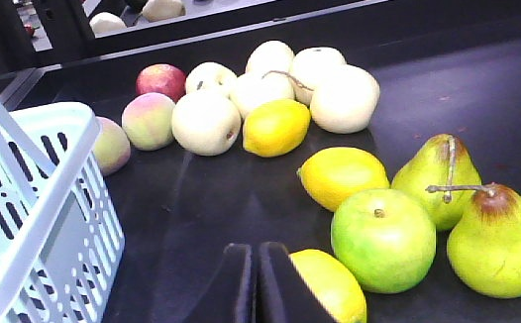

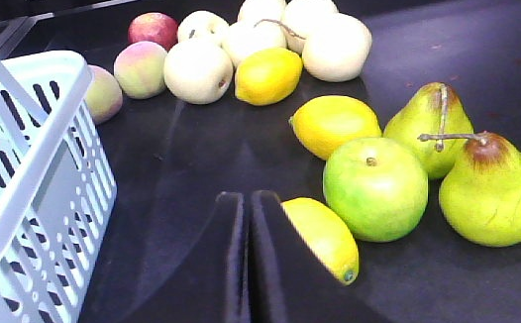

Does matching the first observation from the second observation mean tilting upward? Yes
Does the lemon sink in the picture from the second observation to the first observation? Yes
